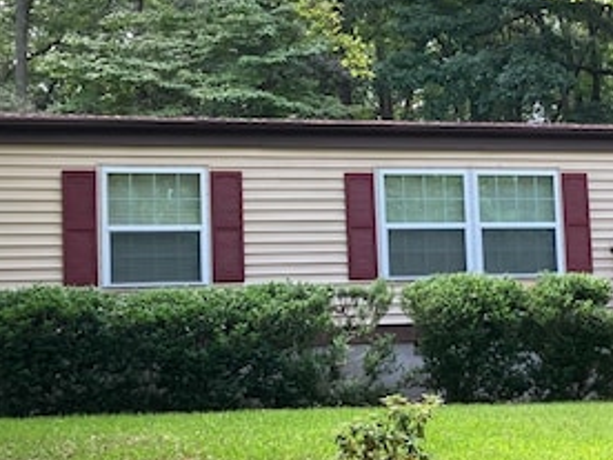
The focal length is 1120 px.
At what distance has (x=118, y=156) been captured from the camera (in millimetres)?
12303

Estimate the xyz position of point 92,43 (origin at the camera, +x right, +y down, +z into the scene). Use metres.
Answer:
(-4.02, -3.55, 22.04)

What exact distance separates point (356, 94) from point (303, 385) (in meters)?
15.4

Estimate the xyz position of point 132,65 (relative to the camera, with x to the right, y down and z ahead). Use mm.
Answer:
(-3212, -3074, 21587)

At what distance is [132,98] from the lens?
22.3 metres

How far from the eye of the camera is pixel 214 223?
12416mm

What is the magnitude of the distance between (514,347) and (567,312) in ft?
2.16

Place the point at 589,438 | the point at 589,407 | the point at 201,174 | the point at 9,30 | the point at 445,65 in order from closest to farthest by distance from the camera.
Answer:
the point at 589,438 < the point at 589,407 < the point at 201,174 < the point at 445,65 < the point at 9,30

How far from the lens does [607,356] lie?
37.5 feet

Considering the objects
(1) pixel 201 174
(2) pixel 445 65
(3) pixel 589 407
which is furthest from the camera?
(2) pixel 445 65

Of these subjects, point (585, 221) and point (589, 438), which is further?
point (585, 221)

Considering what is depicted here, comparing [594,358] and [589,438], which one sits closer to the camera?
[589,438]

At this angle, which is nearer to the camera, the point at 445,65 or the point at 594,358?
the point at 594,358

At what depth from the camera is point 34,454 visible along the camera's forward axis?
769 centimetres

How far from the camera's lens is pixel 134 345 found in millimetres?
10710

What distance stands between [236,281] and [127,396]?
6.81 ft

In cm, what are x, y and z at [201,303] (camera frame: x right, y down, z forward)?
(-98, 69, 1083)

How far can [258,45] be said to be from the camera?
72.5 feet

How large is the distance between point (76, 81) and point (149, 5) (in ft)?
8.43

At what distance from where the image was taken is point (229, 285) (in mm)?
12268

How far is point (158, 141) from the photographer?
12.4 metres

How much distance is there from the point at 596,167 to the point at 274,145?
397 centimetres

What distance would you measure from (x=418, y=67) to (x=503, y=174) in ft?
30.6
